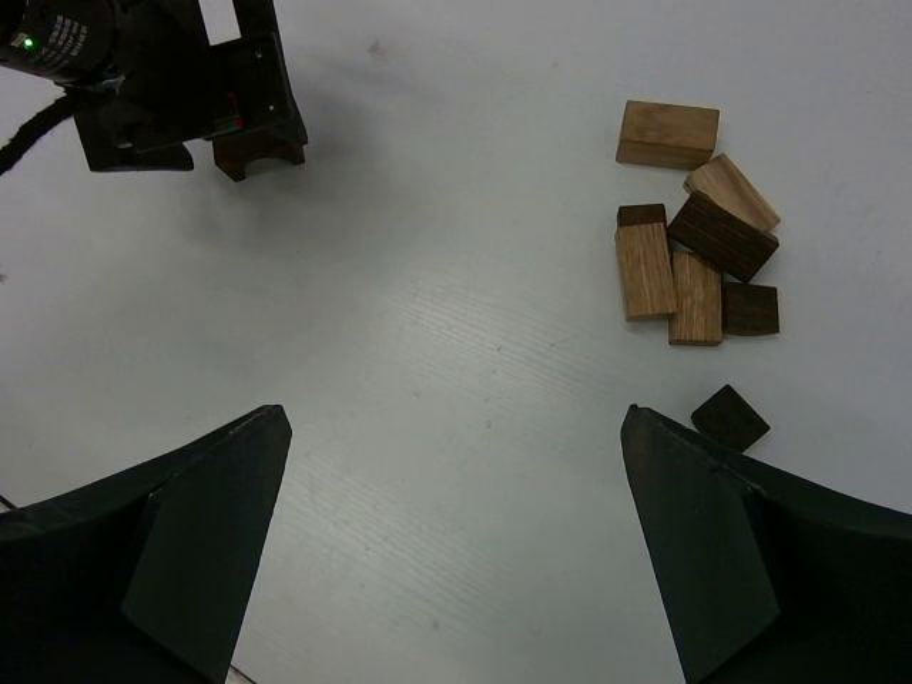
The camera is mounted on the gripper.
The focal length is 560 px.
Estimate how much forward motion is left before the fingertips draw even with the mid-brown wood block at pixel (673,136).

roughly 25.4 cm

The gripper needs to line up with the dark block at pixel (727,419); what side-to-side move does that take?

right: 16.5 cm

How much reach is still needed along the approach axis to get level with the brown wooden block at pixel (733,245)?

roughly 18.4 cm

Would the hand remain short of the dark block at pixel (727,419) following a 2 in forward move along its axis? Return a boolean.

true

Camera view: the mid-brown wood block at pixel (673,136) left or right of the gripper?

right

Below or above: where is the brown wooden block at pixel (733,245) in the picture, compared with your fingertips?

above

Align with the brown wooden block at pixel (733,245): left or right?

right

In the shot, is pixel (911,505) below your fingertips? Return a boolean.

true

